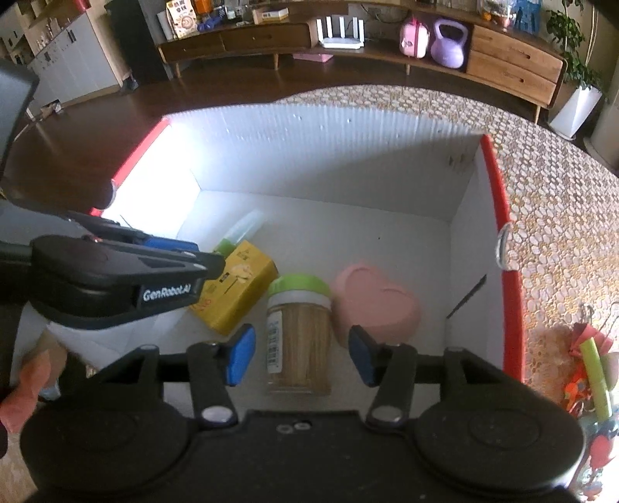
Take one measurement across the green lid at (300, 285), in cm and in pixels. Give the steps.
Actual size ~ 3.9 cm
Opposite edges: (270, 285), (327, 285)
Apparent size = 327 - 270 = 57 px
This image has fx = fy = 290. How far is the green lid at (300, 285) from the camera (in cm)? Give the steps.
Depth = focal length * actual size / apparent size = 290 * 3.9 / 57 = 19.8 cm
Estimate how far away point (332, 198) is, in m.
0.268
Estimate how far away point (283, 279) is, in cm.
19.2
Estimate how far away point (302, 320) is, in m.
0.184
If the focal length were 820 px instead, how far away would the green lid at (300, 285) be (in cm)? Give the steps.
Depth = focal length * actual size / apparent size = 820 * 3.9 / 57 = 56.1 cm
